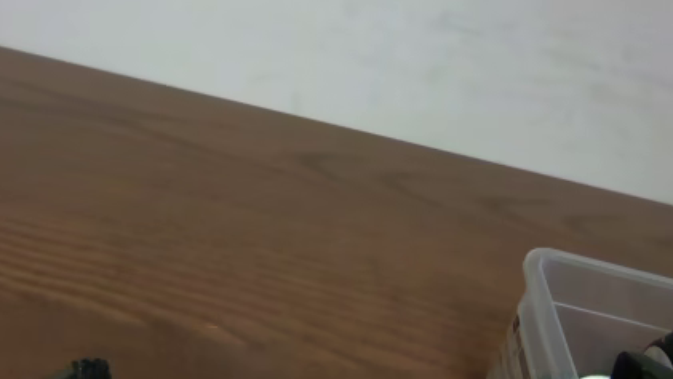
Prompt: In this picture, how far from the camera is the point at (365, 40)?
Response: 0.569 m

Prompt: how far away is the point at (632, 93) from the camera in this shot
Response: 0.575 m

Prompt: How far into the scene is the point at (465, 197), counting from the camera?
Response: 0.543 m

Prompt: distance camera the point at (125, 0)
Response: 0.567 m

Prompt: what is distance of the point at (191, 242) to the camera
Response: 0.390 m

